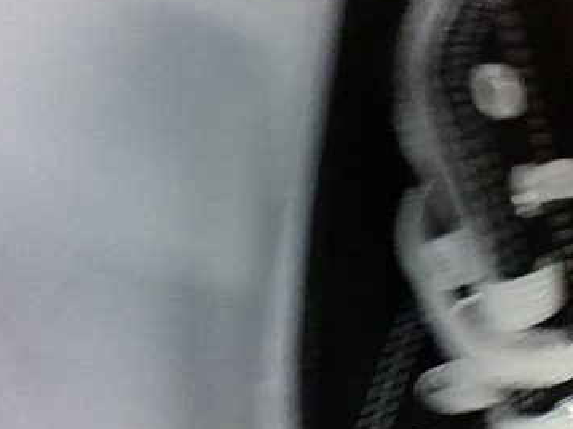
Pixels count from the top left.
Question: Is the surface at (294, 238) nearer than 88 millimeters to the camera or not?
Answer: No.

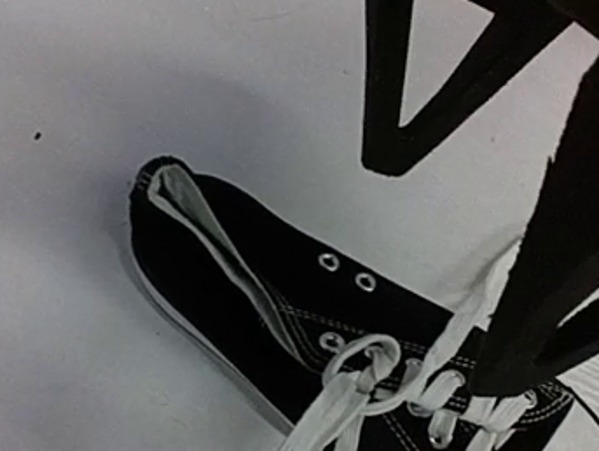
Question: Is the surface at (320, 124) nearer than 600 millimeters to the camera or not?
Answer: Yes.

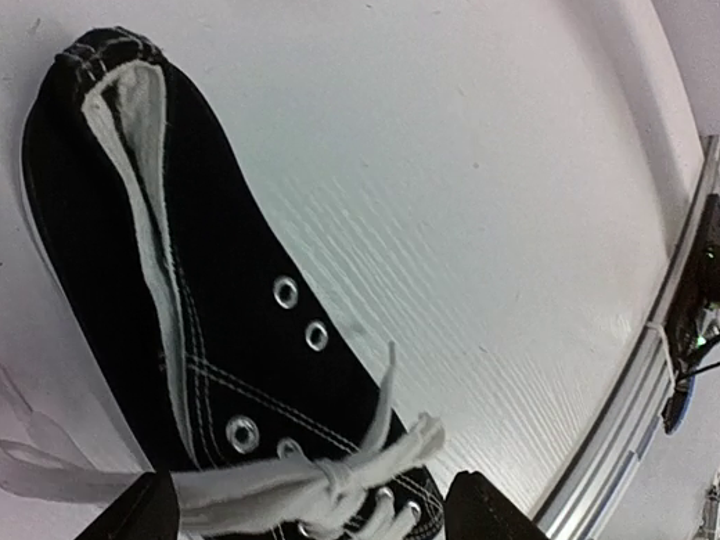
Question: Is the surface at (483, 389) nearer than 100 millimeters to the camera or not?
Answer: No.

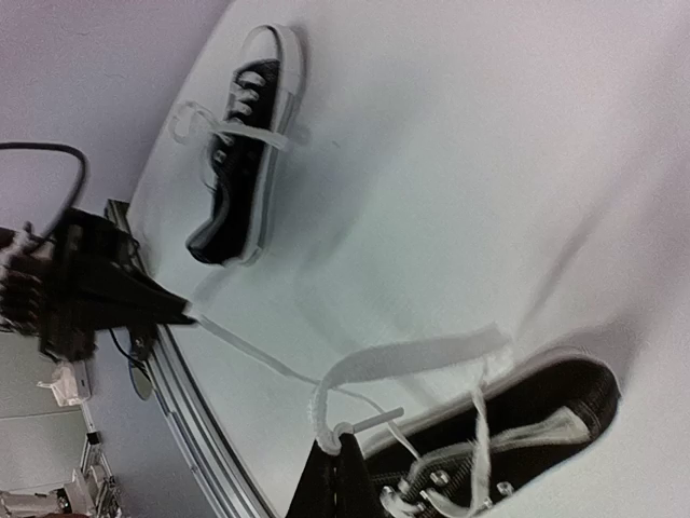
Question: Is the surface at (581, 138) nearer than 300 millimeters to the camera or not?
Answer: Yes.

